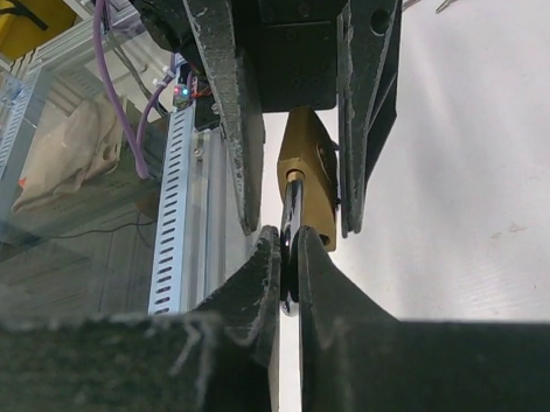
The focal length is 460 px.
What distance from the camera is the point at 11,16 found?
102.35 inches

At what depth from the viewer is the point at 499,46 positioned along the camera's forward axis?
0.387 metres

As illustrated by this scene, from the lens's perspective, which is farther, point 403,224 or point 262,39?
point 403,224

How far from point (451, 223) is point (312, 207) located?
206 millimetres

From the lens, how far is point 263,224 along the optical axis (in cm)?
42.2

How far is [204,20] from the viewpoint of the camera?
0.169 meters

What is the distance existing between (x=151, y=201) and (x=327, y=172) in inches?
17.15

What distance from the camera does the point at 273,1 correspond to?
18.4cm

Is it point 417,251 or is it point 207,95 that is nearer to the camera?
point 417,251

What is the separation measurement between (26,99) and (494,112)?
78.7 centimetres

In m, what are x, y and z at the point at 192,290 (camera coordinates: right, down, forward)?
(-0.076, 0.077, 0.428)

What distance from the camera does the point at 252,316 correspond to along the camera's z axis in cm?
7.8

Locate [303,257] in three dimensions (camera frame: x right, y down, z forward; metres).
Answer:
(0.007, 0.013, 0.114)

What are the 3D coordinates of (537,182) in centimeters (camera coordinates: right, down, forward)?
(19.0, -1.7, 31.8)

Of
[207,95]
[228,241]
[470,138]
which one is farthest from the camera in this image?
[207,95]

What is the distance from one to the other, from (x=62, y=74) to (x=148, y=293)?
2.036ft

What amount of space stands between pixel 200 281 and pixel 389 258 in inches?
7.03

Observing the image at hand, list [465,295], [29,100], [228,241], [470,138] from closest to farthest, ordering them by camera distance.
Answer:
[465,295]
[470,138]
[228,241]
[29,100]

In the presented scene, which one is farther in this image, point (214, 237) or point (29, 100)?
point (29, 100)

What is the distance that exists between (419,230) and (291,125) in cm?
20.6

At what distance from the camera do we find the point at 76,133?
99.9cm

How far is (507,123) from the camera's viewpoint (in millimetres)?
351

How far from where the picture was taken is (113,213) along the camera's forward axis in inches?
25.67
